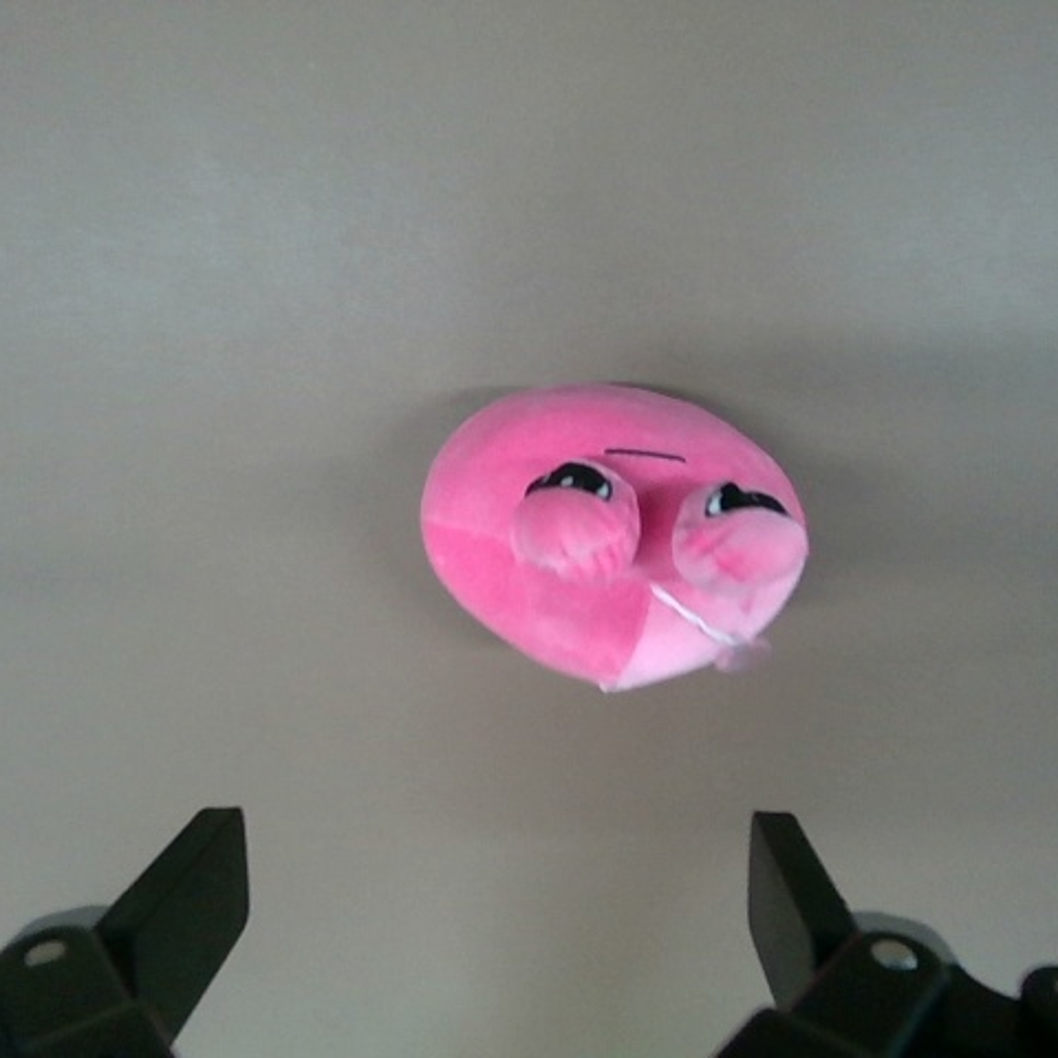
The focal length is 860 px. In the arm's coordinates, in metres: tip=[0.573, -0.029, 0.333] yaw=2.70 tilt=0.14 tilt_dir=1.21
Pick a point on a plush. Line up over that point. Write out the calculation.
Plush: at (611, 527)
Where the gripper would land: (521, 567)
Gap right in the image ~ 0.035 m
Gap up in the image ~ 0.031 m
Image right, in the arm's axes = (cos(yaw), sin(yaw)) = (cos(2.70), sin(2.70)) = (-0.904, 0.427)
Image up, in the arm's axes = (-sin(yaw), cos(yaw)) = (-0.427, -0.904)
Move = gap right * image right + gap up * image up = 0.035 * (-0.904, 0.427) + 0.031 * (-0.427, -0.904) = (-0.045, -0.013) m
Target = tip + move = (0.573, -0.029) + (-0.045, -0.013) = (0.528, -0.042) m
Distance to move = sqrt((-0.045)**2 + (-0.013)**2) = 0.047 m
Lined up to begin with (within 0.02 m)? 0.047 >= 0.02, so no
